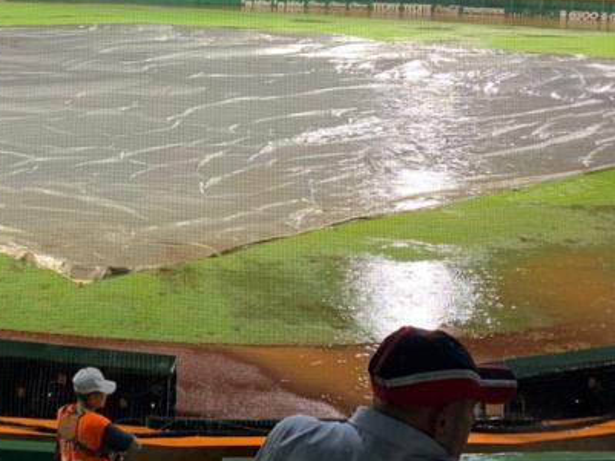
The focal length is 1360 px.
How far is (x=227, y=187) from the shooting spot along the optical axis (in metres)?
13.6

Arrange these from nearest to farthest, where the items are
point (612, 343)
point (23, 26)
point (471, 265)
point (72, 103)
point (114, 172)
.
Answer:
1. point (612, 343)
2. point (471, 265)
3. point (114, 172)
4. point (72, 103)
5. point (23, 26)

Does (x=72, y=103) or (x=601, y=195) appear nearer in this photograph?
(x=601, y=195)

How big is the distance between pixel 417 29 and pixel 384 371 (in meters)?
36.6

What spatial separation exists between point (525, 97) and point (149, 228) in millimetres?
11206

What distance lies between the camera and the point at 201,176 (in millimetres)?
14062

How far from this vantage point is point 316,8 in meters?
49.7

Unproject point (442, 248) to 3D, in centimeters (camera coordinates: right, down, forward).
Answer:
(112, 15, 1169)

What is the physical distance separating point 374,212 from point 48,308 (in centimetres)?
446

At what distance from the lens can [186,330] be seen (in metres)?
9.07

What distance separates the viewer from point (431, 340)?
9.95 feet

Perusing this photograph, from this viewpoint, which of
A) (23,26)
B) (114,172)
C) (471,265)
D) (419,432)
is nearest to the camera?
(419,432)

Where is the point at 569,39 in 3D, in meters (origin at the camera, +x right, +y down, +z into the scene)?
(6.87, -5.09, 37.33)

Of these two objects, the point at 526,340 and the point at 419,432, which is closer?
the point at 419,432

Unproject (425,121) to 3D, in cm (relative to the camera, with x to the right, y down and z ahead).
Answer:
(156, -146, 1864)

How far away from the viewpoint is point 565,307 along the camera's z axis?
1012cm

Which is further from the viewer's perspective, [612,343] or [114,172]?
[114,172]

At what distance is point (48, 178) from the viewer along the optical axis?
13445 millimetres

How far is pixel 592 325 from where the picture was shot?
31.7 ft

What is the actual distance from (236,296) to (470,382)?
6.94 meters

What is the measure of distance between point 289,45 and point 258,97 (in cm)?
1058

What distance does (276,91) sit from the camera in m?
21.0

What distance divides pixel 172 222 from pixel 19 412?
512cm
